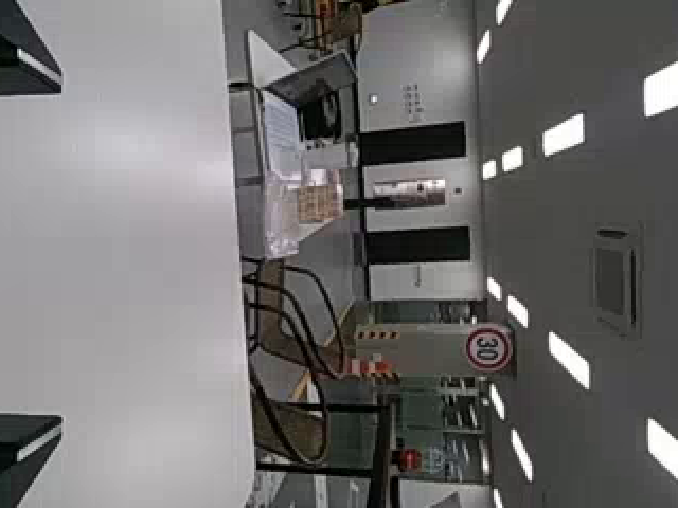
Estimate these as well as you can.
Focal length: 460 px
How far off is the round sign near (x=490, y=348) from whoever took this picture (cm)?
around 461.9 cm

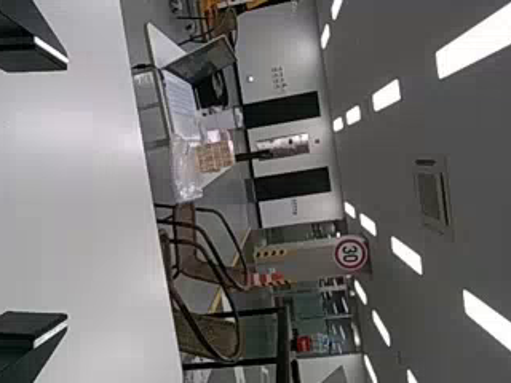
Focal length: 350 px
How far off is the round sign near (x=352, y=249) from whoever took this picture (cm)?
around 477.3 cm

